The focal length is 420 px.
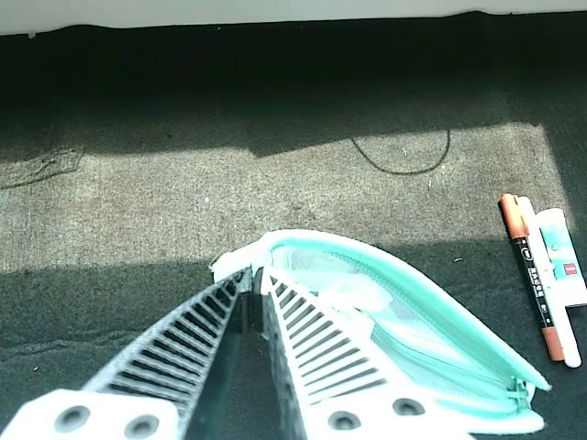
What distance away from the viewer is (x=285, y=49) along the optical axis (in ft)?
1.039

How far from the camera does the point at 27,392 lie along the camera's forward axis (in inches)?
10.36

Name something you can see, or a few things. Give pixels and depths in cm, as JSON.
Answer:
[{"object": "slim white pen", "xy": [570, 344], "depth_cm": 28.8}, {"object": "orange-capped black-barrelled marker", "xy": [530, 275], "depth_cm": 30.0}]

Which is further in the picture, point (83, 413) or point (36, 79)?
point (36, 79)

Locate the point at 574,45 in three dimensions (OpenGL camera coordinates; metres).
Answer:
(0.231, 0.133, -0.331)

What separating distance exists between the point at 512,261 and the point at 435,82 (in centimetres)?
14.5

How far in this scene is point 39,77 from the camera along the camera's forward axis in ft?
0.971

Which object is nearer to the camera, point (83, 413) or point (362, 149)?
point (83, 413)

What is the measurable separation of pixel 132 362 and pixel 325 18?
0.281 m

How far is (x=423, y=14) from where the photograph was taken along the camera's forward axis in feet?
1.018

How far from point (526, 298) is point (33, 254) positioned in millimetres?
339

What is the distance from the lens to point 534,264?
299 millimetres

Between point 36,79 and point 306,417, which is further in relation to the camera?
point 36,79

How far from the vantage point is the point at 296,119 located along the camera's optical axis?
0.306m

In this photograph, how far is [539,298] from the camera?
0.296 metres

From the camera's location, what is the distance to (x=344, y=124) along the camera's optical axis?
0.308 m

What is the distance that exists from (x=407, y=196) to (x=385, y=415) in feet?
0.793

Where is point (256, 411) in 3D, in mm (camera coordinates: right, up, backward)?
(-18, -127, -269)
